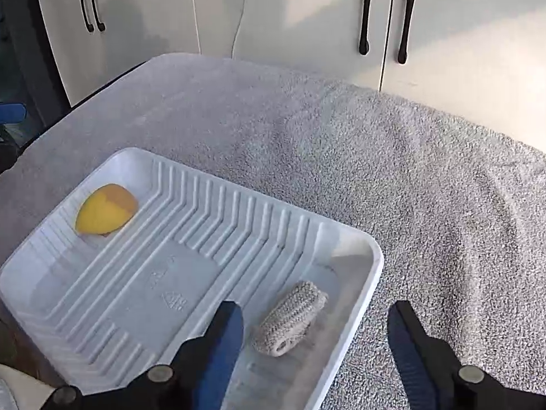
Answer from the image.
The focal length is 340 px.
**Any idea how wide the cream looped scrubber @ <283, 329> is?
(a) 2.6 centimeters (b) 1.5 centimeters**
a

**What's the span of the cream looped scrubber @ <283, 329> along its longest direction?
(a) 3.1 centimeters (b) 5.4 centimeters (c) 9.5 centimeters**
b

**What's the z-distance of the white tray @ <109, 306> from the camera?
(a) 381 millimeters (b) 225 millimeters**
b

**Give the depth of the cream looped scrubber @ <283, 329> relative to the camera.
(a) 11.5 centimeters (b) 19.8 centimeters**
b

